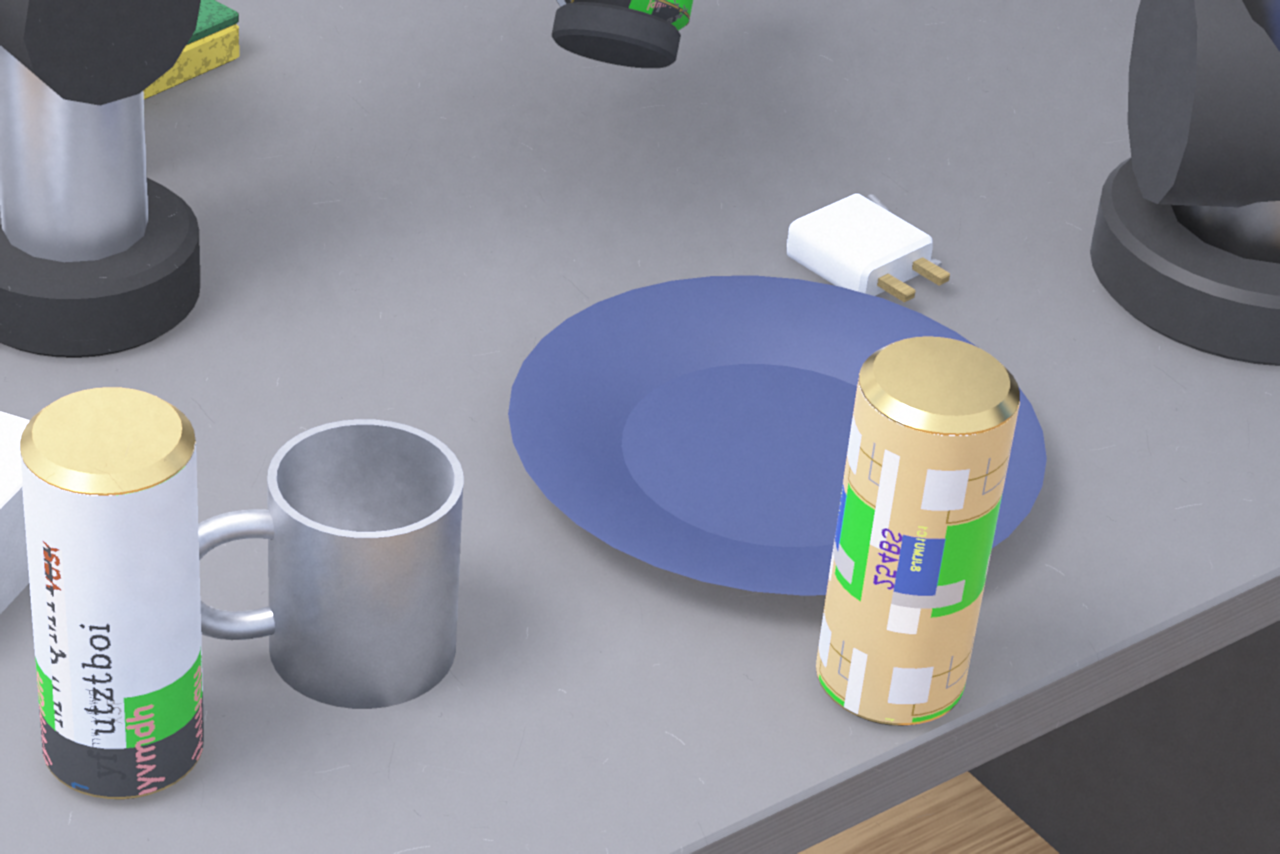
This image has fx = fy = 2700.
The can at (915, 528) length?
0.139 meters
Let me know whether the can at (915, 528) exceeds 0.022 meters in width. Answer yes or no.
Yes
